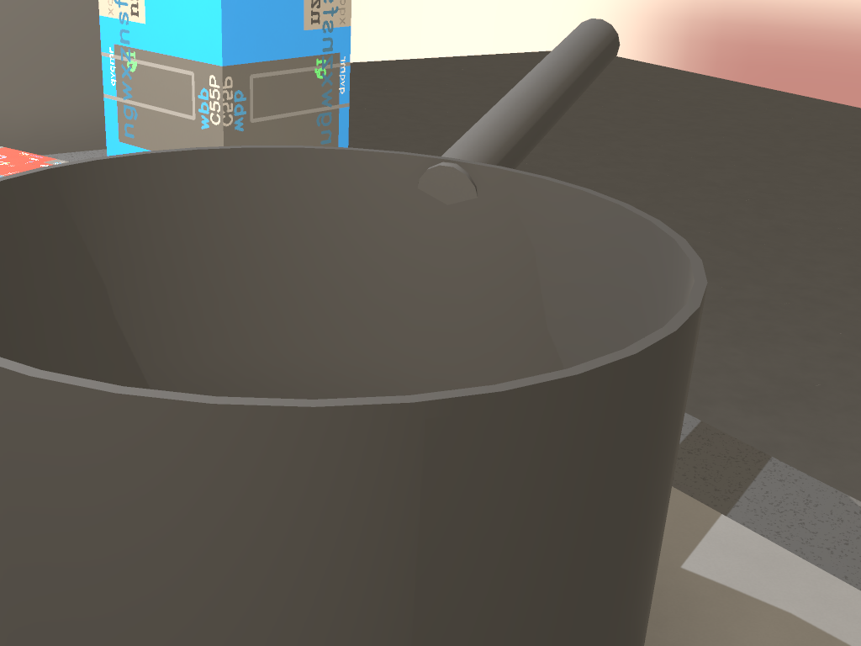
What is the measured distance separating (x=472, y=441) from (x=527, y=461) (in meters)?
0.01

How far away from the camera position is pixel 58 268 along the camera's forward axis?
349mm

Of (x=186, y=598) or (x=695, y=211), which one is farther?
(x=695, y=211)

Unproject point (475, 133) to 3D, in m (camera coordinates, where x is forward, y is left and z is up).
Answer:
(0.395, -0.016, 0.065)

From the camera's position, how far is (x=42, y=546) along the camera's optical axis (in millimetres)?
218

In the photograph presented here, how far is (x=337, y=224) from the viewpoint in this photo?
1.274ft

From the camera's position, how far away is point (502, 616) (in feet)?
0.75

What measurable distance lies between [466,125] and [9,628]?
418.5 centimetres

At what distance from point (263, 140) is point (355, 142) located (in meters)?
3.59

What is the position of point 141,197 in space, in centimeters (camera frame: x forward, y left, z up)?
(36.4, 9.2, 4.0)

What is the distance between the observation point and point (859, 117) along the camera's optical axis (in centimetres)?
490.4

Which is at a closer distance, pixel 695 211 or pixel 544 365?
pixel 544 365

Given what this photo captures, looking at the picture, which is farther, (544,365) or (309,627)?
(544,365)

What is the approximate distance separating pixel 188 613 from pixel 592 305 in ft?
0.57

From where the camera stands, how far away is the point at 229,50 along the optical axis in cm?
41.2

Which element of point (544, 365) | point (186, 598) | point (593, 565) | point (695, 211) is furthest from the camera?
point (695, 211)

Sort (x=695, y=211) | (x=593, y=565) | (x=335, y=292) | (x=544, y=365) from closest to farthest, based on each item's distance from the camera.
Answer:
(x=593, y=565) → (x=544, y=365) → (x=335, y=292) → (x=695, y=211)

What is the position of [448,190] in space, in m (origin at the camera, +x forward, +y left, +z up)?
(0.375, -0.006, 0.043)

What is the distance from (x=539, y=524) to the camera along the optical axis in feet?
0.74

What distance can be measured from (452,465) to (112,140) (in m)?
0.30

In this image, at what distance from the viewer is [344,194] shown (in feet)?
1.26

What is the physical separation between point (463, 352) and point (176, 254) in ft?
0.33

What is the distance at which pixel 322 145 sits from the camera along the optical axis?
0.46 meters
